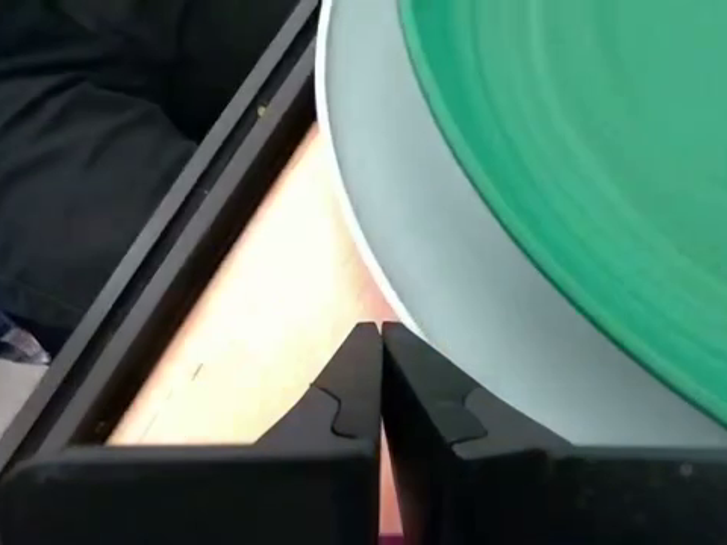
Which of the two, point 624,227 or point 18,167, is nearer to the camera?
point 624,227

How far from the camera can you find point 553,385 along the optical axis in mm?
112

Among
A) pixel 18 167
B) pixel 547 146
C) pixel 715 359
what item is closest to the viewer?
pixel 715 359

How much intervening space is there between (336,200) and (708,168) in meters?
0.095

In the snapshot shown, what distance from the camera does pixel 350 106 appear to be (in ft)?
0.436

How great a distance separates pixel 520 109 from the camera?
0.139 meters

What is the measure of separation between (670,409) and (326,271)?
83 millimetres

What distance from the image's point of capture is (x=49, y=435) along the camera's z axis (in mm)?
120

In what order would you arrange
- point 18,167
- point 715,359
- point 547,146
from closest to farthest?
point 715,359
point 547,146
point 18,167

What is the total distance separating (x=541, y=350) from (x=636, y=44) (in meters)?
0.089

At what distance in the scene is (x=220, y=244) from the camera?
0.441ft

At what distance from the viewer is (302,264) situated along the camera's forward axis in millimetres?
129

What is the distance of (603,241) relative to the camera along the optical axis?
5.00 inches

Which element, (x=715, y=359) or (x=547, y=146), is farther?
(x=547, y=146)

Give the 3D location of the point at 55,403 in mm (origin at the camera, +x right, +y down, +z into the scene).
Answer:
(-81, 34, 124)

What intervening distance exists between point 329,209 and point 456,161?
0.120 ft

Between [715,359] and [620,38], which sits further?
[620,38]

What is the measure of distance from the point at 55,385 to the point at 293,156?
0.088 m

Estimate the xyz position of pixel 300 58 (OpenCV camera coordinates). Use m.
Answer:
(-0.019, -0.063, 0.145)

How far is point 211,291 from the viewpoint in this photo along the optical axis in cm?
13.1

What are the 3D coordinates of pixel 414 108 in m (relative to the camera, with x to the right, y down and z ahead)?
(0.014, -0.045, 0.139)

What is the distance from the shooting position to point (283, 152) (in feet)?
0.462

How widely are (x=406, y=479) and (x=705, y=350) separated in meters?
0.079
